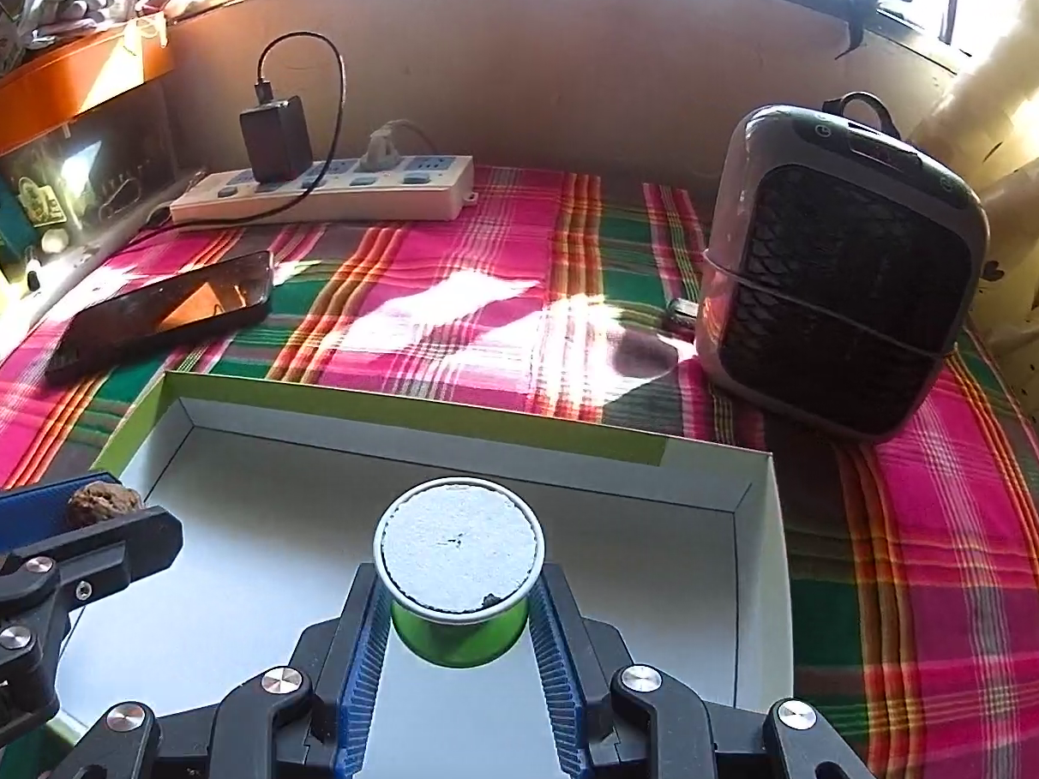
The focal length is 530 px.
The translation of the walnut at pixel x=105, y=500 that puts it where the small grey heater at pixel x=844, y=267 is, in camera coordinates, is 244mm to the right, 81mm up and 17mm forward.
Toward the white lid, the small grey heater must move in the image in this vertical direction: down.
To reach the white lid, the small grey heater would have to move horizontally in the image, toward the left.
